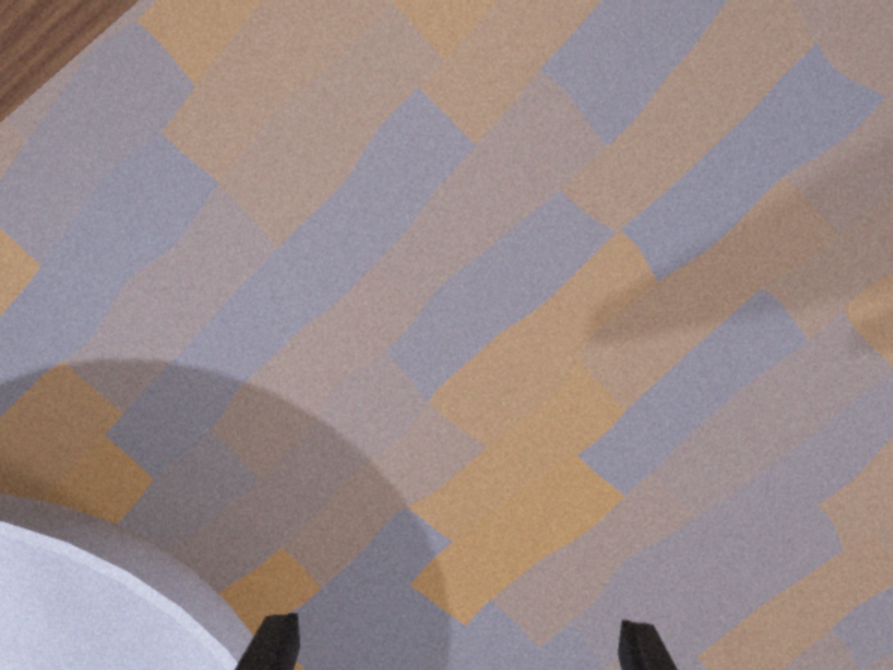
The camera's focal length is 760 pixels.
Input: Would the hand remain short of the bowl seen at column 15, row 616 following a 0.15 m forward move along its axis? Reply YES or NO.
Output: NO
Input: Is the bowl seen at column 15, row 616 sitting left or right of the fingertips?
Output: left
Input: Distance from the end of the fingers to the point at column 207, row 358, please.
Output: 4 in
